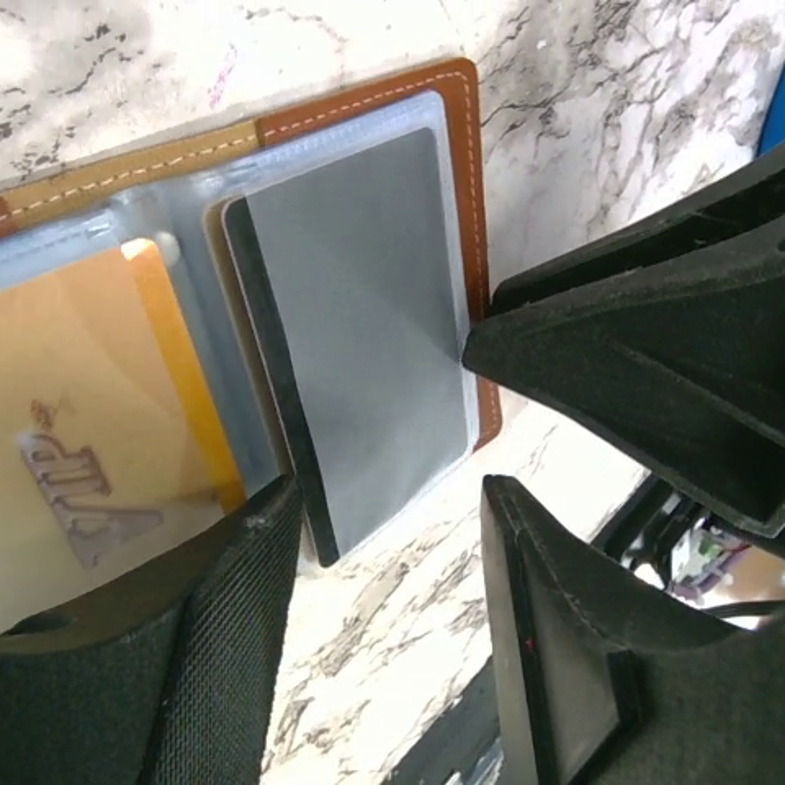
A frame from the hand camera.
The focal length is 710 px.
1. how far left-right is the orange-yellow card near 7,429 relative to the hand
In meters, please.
left: 0.057 meters
